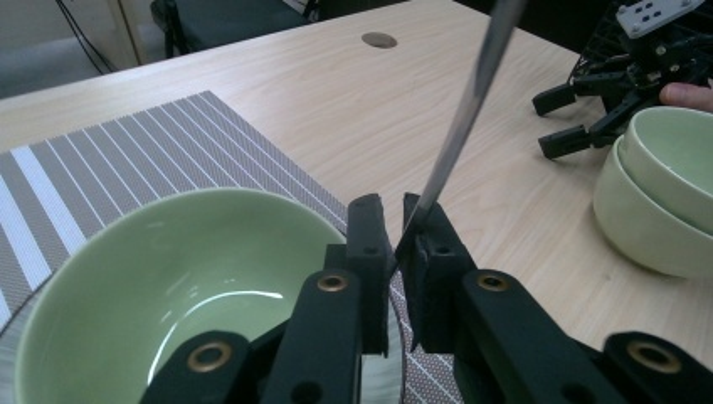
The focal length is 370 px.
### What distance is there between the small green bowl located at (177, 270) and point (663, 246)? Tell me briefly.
About 29.9 cm apart.

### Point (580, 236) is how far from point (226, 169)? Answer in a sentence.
They're about 28.9 cm apart.

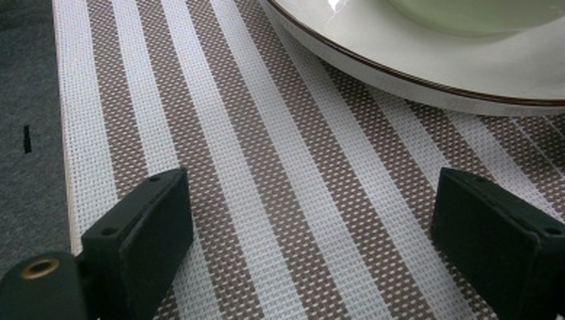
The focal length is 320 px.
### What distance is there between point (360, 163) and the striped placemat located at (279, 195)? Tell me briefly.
About 3.2 cm apart.

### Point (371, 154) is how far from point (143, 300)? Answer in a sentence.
They're about 8.6 cm apart.

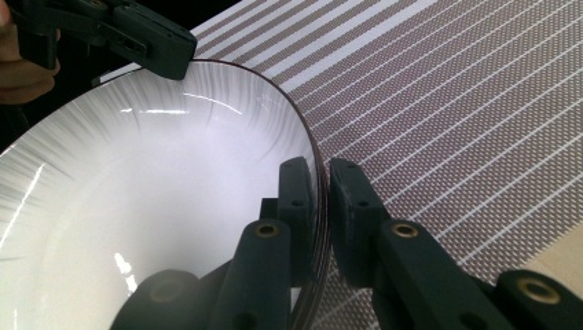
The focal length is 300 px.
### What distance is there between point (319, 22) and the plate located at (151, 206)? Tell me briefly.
About 18.6 cm apart.

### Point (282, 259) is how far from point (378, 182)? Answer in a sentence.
They're about 10.1 cm apart.

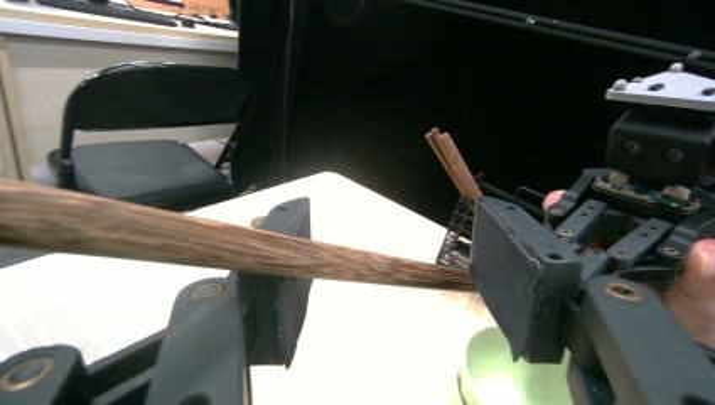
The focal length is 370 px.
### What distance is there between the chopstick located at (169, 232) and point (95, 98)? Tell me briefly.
About 86.3 cm apart.

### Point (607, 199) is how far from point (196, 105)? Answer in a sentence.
They're about 92.0 cm apart.

